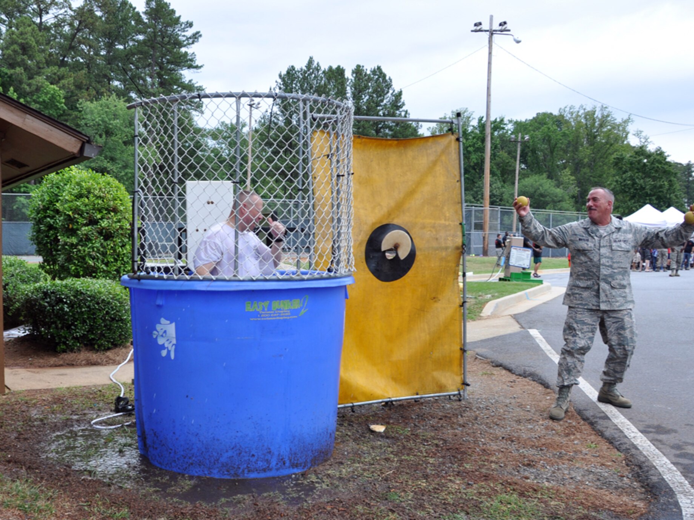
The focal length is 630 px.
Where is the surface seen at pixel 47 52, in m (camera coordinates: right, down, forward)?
(-21.65, -15.03, 45.28)

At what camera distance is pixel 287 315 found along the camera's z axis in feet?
12.5

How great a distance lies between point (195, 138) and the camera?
157 inches

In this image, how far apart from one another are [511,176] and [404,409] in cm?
7187

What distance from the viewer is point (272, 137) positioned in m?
4.16

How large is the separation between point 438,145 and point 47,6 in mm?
51568

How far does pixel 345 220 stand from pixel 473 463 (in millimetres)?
1924

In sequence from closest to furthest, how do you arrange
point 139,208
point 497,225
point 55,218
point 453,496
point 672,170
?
point 453,496, point 139,208, point 55,218, point 497,225, point 672,170

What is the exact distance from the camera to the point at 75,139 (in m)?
5.85

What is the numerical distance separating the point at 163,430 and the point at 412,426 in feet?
6.84

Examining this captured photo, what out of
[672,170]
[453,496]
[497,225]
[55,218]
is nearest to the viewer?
[453,496]

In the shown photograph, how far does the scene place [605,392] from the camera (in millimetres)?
5897

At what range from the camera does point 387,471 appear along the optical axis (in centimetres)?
414

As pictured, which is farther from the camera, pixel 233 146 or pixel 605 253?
pixel 605 253

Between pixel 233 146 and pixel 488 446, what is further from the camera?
pixel 488 446

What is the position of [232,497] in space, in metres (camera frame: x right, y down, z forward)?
(-0.67, 1.39, 3.66)

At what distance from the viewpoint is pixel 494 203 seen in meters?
66.0

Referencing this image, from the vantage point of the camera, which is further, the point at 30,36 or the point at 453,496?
the point at 30,36

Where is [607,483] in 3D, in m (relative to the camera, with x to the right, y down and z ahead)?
(1.67, 1.43, 4.05)

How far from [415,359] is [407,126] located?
47.6 metres

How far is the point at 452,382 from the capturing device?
19.0 feet

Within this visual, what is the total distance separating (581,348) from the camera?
5526mm

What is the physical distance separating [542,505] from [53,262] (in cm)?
843
